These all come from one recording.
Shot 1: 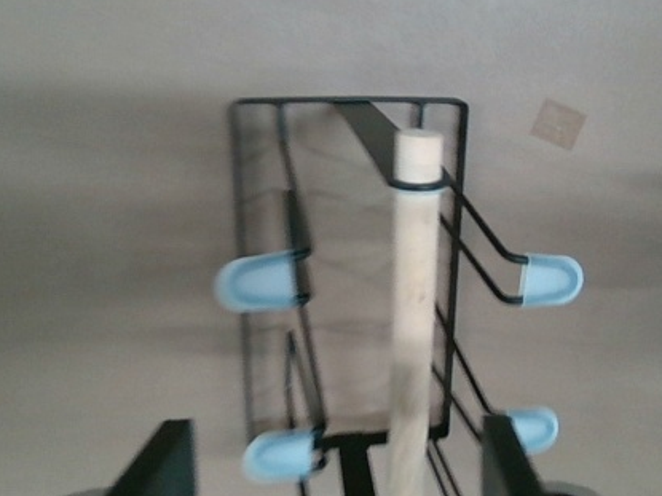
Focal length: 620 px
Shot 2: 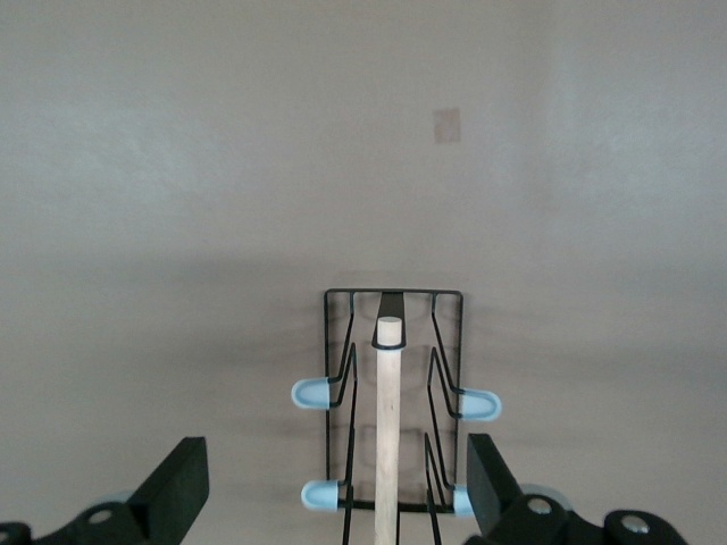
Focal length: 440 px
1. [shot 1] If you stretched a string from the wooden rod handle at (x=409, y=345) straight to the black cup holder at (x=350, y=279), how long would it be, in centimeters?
18.8
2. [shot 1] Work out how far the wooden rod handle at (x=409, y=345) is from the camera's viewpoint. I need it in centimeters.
20.2
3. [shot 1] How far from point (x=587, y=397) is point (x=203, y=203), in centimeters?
30.2
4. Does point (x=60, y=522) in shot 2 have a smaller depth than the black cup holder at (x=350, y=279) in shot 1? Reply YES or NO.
NO
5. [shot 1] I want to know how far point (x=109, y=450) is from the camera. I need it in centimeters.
42.1
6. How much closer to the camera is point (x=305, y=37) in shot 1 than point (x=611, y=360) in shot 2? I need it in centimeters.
8.2
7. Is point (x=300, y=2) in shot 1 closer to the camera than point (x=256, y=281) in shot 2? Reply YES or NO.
YES
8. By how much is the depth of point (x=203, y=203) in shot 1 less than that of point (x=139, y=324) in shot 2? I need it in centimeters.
8.2
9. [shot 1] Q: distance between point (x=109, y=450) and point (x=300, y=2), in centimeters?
30.7
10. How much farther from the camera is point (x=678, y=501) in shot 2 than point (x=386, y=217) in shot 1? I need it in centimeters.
5.7
